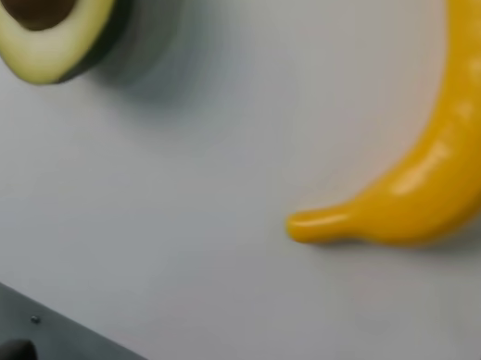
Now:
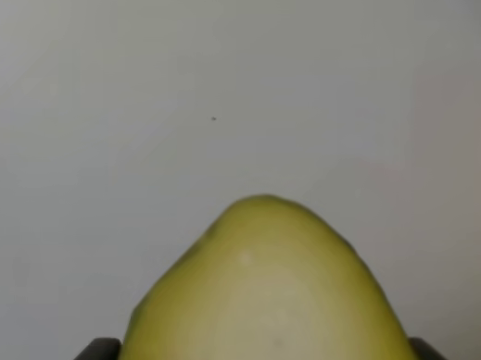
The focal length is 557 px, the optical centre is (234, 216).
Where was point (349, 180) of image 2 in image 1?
out of view
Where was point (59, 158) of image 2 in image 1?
out of view
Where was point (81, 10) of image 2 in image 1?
out of view
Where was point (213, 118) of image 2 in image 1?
out of view
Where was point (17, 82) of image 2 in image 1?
out of view
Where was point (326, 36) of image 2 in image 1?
out of view
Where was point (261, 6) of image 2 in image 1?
out of view
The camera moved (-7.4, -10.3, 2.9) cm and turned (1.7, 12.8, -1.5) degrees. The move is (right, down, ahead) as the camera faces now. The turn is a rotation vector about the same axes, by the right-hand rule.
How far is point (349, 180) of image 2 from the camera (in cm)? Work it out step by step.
Match in image 1: out of view, so can't triangulate
Estimated depth ≈ 19.5 cm
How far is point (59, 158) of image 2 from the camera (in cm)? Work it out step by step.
Match in image 1: out of view, so can't triangulate
Estimated depth ≈ 19.3 cm
